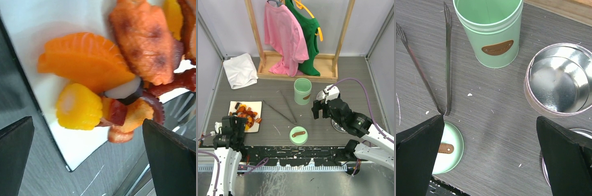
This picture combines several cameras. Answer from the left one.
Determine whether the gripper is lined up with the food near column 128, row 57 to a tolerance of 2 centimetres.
no
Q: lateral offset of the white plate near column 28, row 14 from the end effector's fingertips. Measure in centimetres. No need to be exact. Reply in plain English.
Roughly 4 centimetres to the left for the white plate near column 28, row 14.
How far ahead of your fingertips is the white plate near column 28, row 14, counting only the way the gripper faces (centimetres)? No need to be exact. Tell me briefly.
Something like 3 centimetres.
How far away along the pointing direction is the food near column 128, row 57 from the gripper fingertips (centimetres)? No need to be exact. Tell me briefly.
Roughly 4 centimetres.
